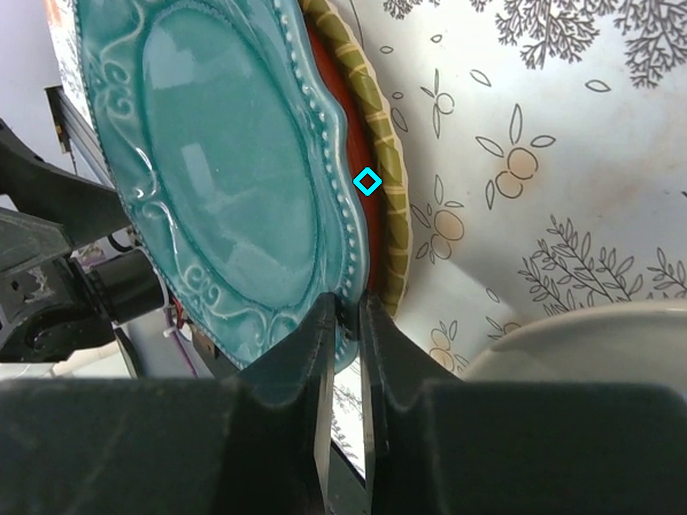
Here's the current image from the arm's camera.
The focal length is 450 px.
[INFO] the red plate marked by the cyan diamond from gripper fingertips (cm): 4
